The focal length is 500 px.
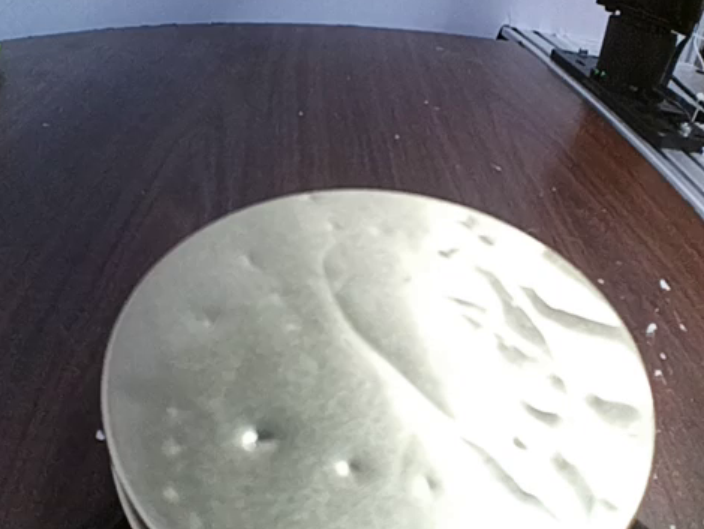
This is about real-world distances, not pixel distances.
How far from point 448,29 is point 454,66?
0.573 ft

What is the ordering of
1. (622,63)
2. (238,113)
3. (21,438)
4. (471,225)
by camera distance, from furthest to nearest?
(622,63), (238,113), (21,438), (471,225)

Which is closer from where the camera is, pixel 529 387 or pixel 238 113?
pixel 529 387

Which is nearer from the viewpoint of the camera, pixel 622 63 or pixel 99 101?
pixel 99 101

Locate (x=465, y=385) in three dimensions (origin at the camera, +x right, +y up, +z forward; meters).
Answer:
(0.015, -0.016, 0.065)

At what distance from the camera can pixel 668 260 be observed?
20.4cm

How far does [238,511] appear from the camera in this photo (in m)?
0.05

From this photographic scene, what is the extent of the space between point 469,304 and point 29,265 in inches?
6.78

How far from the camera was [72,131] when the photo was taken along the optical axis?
262 mm

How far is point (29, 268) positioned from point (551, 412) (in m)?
0.19

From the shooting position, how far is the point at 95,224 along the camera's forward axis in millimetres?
194

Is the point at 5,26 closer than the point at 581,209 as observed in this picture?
No

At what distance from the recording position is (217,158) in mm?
242

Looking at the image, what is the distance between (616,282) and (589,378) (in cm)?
14.4

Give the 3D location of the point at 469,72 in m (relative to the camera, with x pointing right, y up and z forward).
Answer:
(0.096, 0.157, 0.385)

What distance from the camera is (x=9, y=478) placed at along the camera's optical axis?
0.348 ft

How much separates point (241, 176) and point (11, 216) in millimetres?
112

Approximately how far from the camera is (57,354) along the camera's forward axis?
0.14m

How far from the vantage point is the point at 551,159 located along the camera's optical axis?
271 millimetres

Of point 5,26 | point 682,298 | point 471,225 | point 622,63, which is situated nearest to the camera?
point 471,225

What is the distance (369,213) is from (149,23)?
53.9 centimetres

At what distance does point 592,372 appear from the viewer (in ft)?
0.22

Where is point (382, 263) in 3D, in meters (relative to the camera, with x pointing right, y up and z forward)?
(0.005, 0.000, 0.082)
